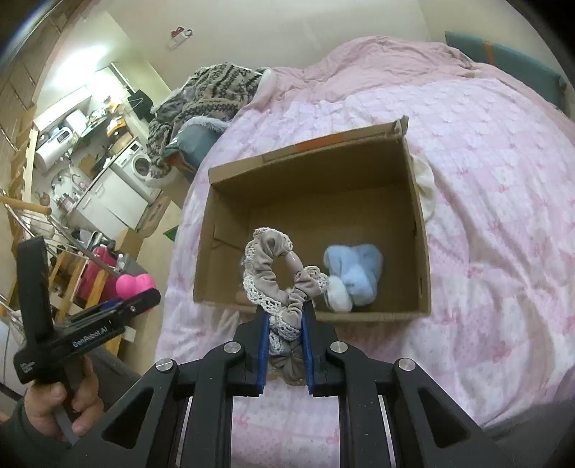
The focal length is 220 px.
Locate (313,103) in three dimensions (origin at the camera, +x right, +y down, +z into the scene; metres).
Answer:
(0.117, -0.618, 0.783)

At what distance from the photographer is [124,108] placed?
6.333 feet

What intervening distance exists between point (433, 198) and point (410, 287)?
0.159 meters

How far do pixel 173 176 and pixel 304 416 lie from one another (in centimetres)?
92.2

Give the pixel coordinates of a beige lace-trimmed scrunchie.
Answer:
[276,274]

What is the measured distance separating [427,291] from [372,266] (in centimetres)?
9.7

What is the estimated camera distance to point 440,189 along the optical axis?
300 mm

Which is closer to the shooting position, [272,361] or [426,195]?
[272,361]

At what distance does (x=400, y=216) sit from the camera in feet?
0.885

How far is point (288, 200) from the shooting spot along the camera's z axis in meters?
0.364

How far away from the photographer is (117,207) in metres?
2.051

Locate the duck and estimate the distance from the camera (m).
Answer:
(134, 284), 0.192 m

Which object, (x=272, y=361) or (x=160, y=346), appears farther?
(x=160, y=346)

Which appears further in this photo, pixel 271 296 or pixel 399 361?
pixel 271 296

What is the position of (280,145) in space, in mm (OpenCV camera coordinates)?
(-15, -309, 606)

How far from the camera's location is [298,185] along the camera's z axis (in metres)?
0.318

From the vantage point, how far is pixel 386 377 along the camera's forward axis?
0.206ft

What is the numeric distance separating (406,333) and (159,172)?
3.449 feet

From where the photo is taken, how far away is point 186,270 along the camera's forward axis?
468 mm
